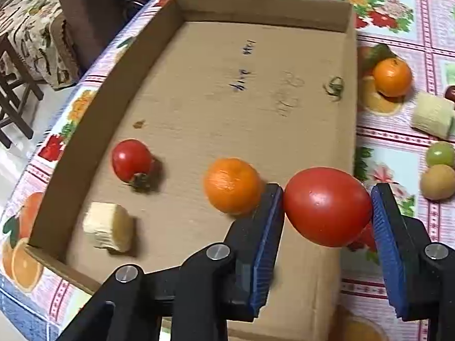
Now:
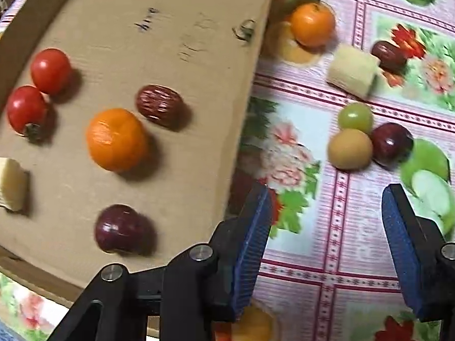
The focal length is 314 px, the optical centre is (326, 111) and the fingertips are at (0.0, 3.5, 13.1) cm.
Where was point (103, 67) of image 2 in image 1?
[203, 122]
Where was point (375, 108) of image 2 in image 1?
out of view
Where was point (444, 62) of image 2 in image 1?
out of view
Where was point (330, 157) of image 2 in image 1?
[423, 190]
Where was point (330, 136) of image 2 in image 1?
[421, 173]
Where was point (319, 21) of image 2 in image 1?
[398, 73]
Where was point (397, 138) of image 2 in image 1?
out of view
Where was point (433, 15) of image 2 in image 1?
out of view
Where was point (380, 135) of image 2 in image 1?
out of view
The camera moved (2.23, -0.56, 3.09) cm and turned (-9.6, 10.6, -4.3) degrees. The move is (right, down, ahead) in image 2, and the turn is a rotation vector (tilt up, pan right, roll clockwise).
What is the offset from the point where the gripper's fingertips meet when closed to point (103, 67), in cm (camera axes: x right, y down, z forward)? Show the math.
In image 1: (203, 122)
Lens distortion: too large to triangulate
Depth by eye ≈ 18.3 cm
Right of the camera ≈ -16.1 cm
Down from the camera ≈ -3.2 cm
From the fingertips = (right, down, depth) - fingertips = (-16.1, -3.2, 18.3) - (0.0, 3.5, 13.1) = (-16.1, -6.7, 5.2) cm
Is that point where the fingertips would close? no
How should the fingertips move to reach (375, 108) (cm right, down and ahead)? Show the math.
In image 1: out of view, so can't triangulate
Depth by eye ≈ 22.8 cm
Right of the camera = (x - centre x) * depth / focal length = (375 - 326) * 22.8 / 314 = 3.6 cm
Down from the camera = (y - centre y) * depth / focal length = (108 - 111) * 22.8 / 314 = -0.2 cm
From the fingertips = (right, down, depth) - fingertips = (3.6, -0.2, 22.8) - (0.0, 3.5, 13.1) = (3.6, -3.7, 9.7) cm
Is that point where the fingertips would close? no
